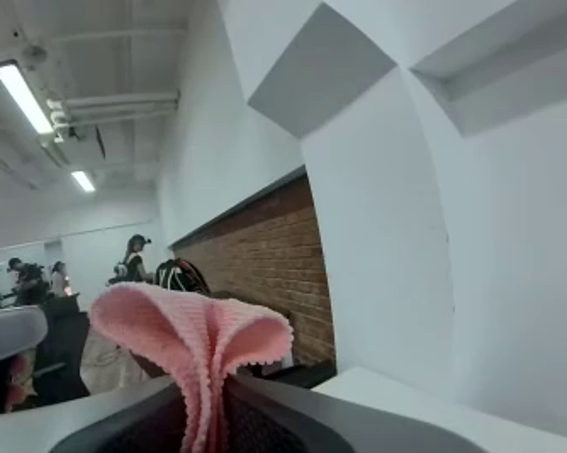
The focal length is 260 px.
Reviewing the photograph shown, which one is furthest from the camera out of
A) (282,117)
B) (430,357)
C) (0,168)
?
(0,168)

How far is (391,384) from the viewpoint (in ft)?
1.95

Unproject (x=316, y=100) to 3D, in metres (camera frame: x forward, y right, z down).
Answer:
(0.695, 0.100, -0.345)

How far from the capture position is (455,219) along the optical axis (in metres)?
0.52

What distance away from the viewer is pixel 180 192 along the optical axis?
2863 millimetres

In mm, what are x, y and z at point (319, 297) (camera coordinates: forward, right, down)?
(1215, 180, 335)

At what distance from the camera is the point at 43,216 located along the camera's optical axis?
331.7 centimetres

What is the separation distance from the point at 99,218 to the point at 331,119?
4.61 m

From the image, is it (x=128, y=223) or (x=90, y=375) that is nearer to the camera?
(x=90, y=375)

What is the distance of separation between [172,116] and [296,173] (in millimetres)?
2412

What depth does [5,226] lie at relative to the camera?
9.532ft

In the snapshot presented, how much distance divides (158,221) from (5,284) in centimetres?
314.7

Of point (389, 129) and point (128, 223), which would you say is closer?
point (389, 129)

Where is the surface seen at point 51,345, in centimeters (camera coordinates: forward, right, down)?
(112.4, -146.4, 76.9)

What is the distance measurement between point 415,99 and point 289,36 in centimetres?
31.6

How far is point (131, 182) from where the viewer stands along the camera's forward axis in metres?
4.16

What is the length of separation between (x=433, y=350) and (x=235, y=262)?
1.75m

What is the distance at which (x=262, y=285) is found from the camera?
1713mm

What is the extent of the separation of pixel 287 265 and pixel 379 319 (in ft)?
2.59

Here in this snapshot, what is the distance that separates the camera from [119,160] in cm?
372.8

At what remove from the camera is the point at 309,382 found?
714 mm

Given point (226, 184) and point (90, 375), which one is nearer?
point (226, 184)

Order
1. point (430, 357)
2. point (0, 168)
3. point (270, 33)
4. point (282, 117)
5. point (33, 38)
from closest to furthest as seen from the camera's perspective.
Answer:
point (430, 357), point (270, 33), point (282, 117), point (33, 38), point (0, 168)
